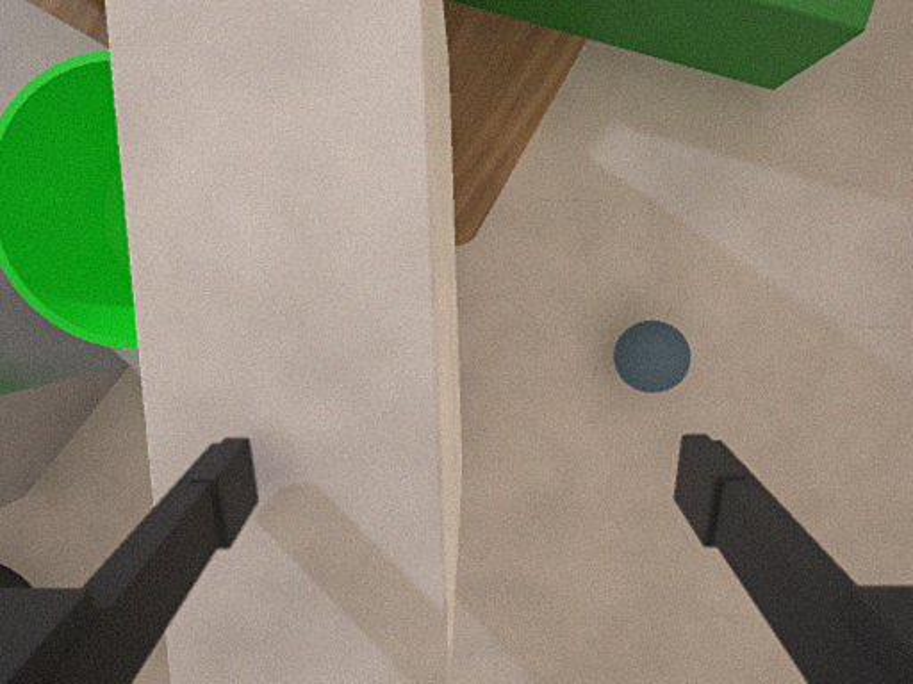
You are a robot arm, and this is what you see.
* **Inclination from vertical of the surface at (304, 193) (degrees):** 90
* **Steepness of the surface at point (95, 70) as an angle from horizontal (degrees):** 81
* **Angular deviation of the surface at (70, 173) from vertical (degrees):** 20
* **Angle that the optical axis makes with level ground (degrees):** 84
